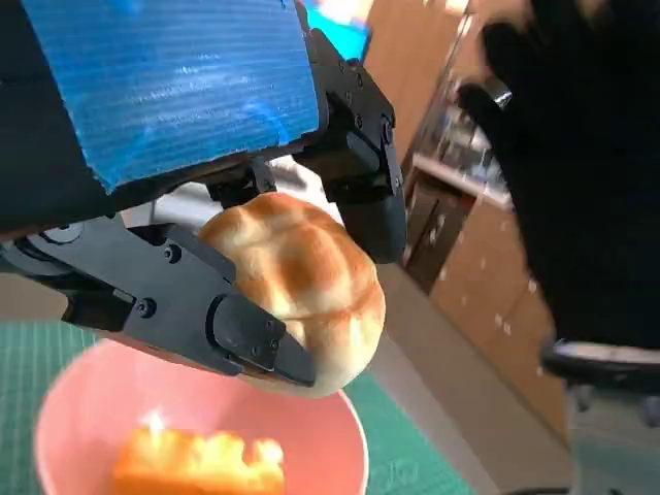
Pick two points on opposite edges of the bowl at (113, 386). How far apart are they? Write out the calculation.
True span ≈ 19.5 cm
Edges: (38, 417), (357, 417)
Apparent span = 357 - 38 = 319 px
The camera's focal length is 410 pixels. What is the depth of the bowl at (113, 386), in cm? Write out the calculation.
Depth = focal length × true span / apparent span = 410 × 19.5 / 319 = 25.1 cm
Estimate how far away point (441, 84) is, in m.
3.725
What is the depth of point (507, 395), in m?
2.188
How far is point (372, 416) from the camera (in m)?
0.463
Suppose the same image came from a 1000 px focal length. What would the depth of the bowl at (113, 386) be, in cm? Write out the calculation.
Depth = focal length × true span / apparent span = 1000 × 19.5 / 319 = 61.1 cm
